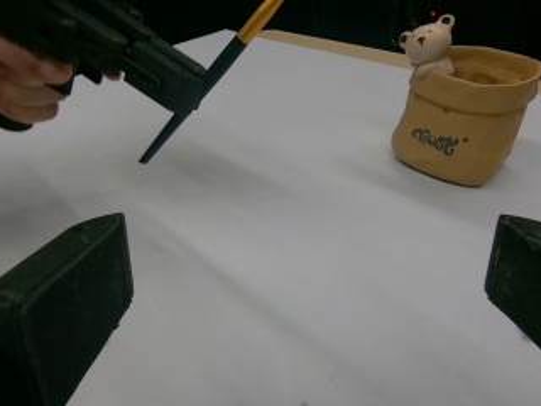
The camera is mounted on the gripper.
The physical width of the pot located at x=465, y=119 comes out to 73 mm.
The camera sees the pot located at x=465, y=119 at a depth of 234 mm.
